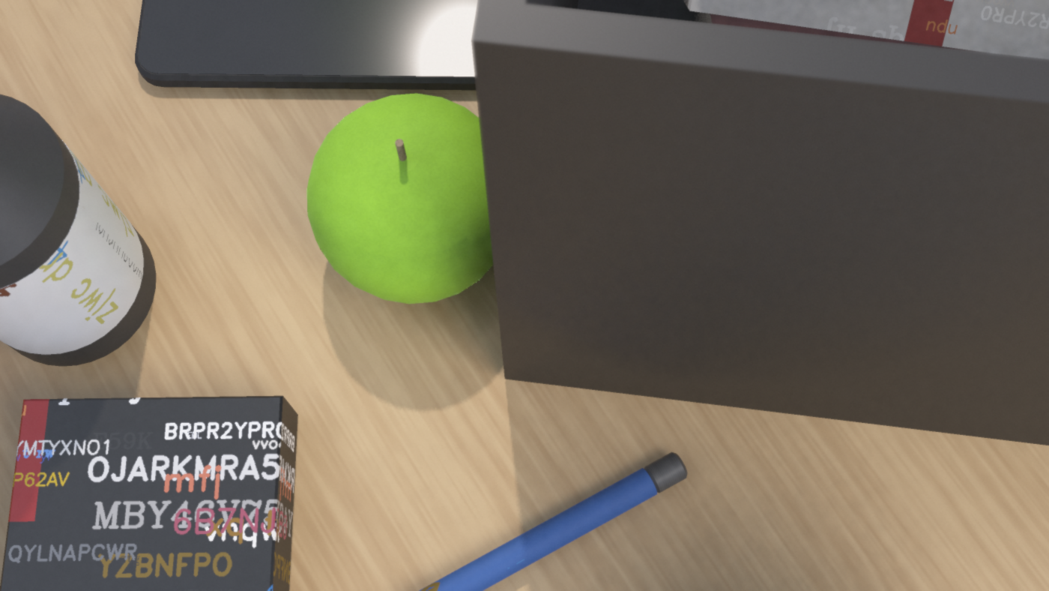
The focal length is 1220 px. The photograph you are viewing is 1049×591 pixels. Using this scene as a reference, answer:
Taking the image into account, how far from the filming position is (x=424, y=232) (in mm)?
373

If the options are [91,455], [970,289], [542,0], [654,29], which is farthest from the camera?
[91,455]

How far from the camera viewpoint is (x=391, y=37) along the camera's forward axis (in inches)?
17.76

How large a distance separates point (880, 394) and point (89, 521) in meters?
0.246

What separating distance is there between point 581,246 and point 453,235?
0.307 feet

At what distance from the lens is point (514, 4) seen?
209mm

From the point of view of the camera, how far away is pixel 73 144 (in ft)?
1.467

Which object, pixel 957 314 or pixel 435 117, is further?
pixel 435 117

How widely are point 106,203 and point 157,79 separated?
0.081 meters

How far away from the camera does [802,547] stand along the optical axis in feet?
1.304

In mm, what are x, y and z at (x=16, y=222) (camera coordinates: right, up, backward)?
(-139, 20, -335)

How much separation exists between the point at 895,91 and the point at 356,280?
0.724ft

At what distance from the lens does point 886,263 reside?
276 millimetres

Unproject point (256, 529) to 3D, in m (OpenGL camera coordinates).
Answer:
(-0.082, -0.071, -0.374)

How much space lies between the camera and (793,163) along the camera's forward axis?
23.5 cm

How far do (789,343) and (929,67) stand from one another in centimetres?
14.5

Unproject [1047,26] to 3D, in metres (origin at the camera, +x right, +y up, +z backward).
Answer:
(0.167, 0.086, -0.390)

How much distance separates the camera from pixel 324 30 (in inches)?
17.80

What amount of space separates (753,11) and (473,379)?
15.2 centimetres

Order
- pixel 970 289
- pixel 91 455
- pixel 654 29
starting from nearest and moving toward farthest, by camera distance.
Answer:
pixel 654 29 < pixel 970 289 < pixel 91 455

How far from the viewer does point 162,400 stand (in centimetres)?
38.7

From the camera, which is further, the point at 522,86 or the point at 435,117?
the point at 435,117

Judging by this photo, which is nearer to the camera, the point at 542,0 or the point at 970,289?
the point at 542,0
